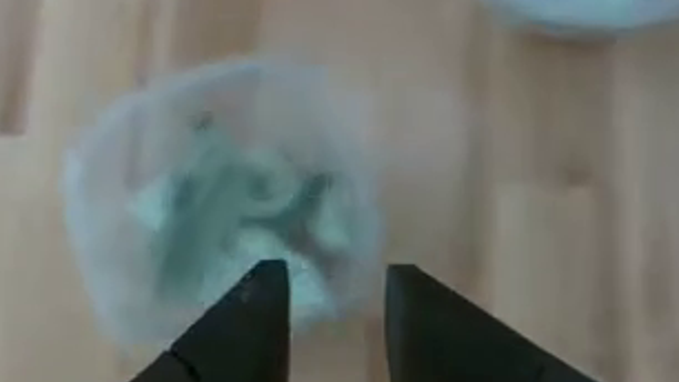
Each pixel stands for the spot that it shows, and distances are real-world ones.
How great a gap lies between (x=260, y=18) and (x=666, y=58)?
0.154 m

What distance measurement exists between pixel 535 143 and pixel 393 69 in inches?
2.33

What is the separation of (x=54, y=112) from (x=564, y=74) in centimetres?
19.7

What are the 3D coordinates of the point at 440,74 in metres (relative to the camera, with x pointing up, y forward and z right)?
(0.044, 0.276, 0.038)

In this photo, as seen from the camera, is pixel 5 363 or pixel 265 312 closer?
pixel 265 312

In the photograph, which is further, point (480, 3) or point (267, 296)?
point (480, 3)

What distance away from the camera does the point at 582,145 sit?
0.270m

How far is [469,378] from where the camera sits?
0.079 meters

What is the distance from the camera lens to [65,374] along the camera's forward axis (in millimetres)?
256

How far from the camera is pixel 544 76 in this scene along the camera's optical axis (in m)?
0.275

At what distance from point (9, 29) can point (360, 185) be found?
158 mm

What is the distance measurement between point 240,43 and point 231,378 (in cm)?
22.4

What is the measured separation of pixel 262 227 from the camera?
0.744ft

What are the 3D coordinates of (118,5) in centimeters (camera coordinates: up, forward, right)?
(7.5, 28.4, -9.0)

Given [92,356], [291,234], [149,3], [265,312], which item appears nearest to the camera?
[265,312]

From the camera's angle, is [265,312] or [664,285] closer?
[265,312]

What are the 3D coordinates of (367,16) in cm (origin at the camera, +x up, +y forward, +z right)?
(6.8, 28.1, 1.0)

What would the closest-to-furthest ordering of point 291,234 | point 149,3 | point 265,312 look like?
point 265,312 < point 291,234 < point 149,3

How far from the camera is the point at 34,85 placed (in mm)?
279

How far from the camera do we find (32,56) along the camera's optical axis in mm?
281

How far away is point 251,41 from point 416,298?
0.201 m

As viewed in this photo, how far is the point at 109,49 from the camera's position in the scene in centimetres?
28.1

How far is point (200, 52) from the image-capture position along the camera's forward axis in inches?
11.01
